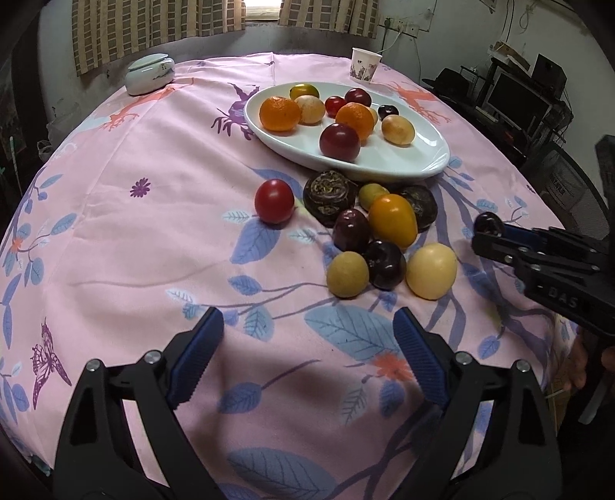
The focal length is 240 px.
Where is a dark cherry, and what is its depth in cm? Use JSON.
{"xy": [385, 259], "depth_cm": 14.3}
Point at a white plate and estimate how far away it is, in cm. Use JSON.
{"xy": [381, 160], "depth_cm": 24.0}
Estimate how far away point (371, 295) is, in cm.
14.8
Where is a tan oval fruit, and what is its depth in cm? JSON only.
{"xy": [398, 130], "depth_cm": 25.2}
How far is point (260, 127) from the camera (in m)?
0.237
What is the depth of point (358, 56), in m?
0.400
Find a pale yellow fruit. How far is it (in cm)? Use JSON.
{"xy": [432, 268], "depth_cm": 13.7}
